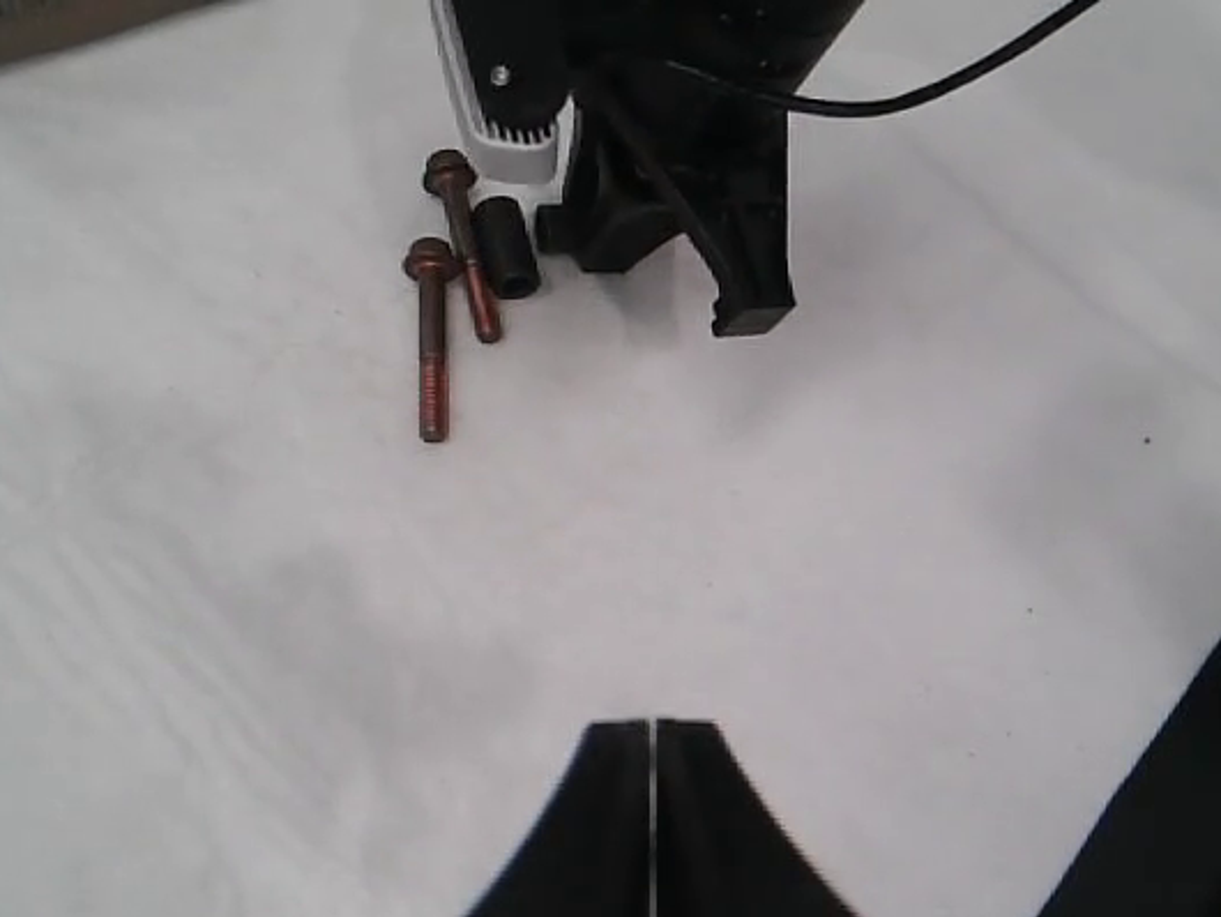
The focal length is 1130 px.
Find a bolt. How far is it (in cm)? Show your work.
Location: (450, 173)
Endpoints: (445, 150), (477, 336)
Size in the image = √((477 − 445)² + (336 − 150)²) = 189 px
True size ≈ 7.0 cm
Depth = focal length × true size / size in the image = 1130 × 7.0 / 189 = 41.9 cm
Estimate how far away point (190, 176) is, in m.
0.394
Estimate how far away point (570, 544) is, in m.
0.371
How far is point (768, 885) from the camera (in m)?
0.084
